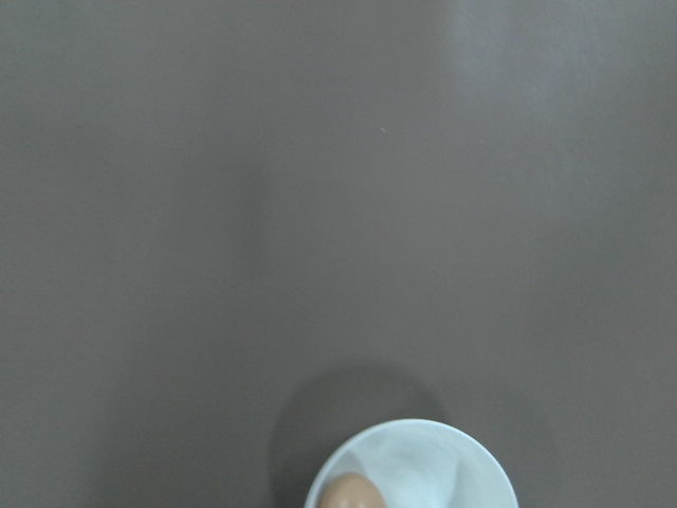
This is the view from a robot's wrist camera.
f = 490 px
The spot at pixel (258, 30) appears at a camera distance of thirty-five centimetres.
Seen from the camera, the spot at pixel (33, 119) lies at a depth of thirty-three centimetres.
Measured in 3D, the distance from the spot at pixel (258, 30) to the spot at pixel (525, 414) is thirty-three centimetres.
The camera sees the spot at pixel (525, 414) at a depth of thirty-four centimetres.
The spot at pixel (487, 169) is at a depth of thirty-five centimetres.
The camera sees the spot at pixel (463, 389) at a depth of thirty-three centimetres.
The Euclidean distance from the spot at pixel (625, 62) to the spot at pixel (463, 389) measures twenty-eight centimetres.
